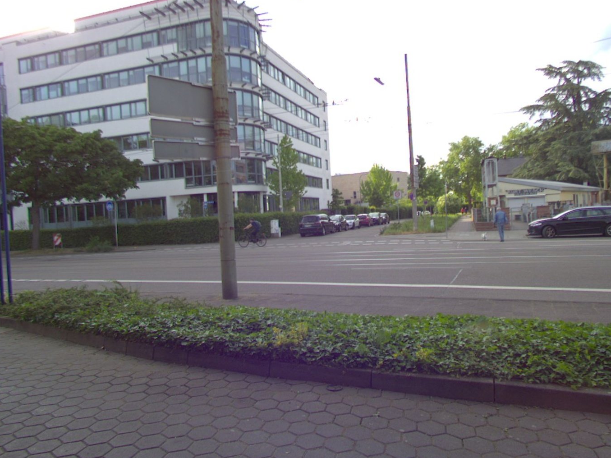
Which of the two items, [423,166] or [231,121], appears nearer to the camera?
[231,121]

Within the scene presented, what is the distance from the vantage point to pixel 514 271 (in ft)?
38.1

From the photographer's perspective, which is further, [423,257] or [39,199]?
[39,199]

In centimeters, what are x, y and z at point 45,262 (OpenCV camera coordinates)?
(-1458, 183, 2579)

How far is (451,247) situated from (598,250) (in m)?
6.21

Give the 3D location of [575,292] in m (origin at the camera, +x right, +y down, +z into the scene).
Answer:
(5.26, 1.21, 8.63)

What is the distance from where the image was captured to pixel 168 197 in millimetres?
43025

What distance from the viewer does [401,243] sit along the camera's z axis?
2445cm

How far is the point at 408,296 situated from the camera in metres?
9.45

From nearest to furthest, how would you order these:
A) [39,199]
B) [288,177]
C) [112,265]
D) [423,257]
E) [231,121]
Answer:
[231,121] < [423,257] < [112,265] < [39,199] < [288,177]

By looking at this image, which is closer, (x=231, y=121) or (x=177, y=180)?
(x=231, y=121)

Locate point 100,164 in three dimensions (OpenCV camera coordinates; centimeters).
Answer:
(-1632, -500, 3633)

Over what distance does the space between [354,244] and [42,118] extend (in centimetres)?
3977

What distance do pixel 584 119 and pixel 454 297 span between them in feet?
251

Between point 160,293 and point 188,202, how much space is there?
29.0m

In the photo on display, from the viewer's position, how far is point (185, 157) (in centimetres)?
908

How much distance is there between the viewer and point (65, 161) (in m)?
36.0

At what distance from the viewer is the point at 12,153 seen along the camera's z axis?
34.7m

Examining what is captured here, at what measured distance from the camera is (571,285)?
9.37 meters

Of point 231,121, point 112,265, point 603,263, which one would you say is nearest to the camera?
point 231,121

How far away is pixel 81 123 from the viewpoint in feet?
152

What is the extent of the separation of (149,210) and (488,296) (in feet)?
120

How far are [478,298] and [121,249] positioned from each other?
29.7 meters
